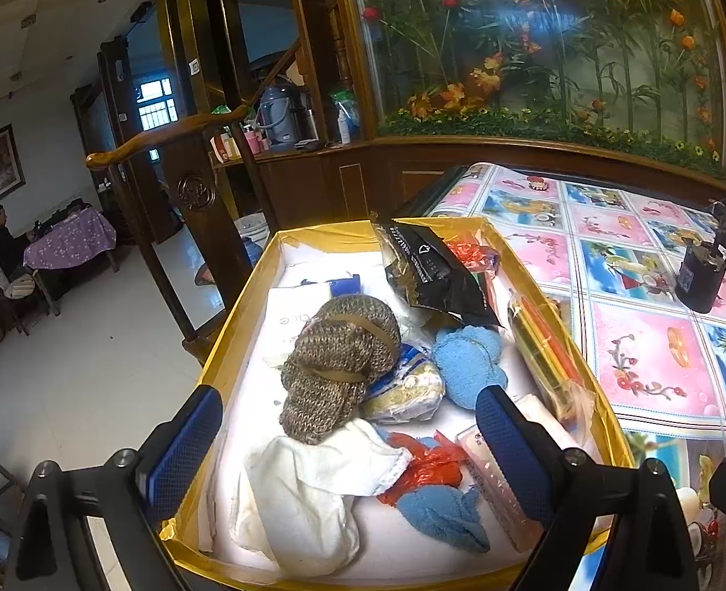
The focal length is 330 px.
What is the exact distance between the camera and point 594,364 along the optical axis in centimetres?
20.5

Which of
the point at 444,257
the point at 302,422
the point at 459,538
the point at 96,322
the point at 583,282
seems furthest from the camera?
the point at 96,322

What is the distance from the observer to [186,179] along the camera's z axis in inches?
26.67

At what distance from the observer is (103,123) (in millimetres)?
2677

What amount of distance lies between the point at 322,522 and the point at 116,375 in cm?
187.9

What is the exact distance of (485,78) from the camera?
105.5cm

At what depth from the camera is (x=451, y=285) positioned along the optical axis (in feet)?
0.658

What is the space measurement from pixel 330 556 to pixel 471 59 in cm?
152.4

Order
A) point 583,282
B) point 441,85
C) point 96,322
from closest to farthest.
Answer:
point 583,282, point 441,85, point 96,322

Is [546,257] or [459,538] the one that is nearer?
[459,538]

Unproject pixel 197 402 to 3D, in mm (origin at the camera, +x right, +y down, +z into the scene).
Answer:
(-54, 35, 92)

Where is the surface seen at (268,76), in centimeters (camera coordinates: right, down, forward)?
(-58.3, -138.2, 165.1)

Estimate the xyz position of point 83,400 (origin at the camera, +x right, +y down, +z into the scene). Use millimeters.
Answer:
(-1526, 585, 1217)

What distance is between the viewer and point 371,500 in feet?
0.494

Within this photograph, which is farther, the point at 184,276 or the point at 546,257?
the point at 184,276

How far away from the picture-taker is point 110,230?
8.503 feet

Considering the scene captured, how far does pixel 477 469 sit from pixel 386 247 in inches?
7.19

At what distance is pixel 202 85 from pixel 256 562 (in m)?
2.242

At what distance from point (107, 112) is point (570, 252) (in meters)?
4.052

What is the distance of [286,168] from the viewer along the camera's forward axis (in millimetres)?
1536

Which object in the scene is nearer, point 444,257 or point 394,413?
point 394,413

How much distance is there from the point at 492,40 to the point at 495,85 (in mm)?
213

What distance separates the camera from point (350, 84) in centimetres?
134.9
